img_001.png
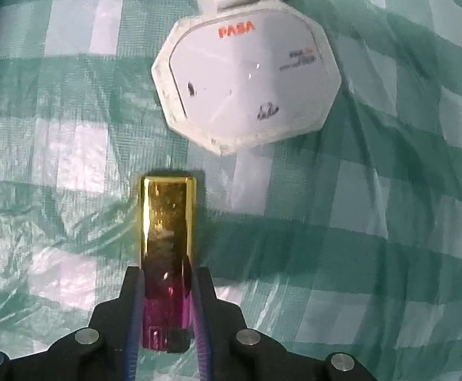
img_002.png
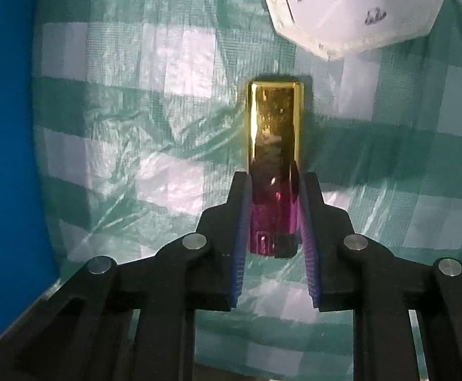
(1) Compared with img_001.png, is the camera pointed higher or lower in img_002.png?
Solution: lower
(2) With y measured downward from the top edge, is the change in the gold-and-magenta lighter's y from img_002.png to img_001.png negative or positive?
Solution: positive
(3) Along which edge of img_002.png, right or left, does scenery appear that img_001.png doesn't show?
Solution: left
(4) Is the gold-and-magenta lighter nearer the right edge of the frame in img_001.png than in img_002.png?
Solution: no
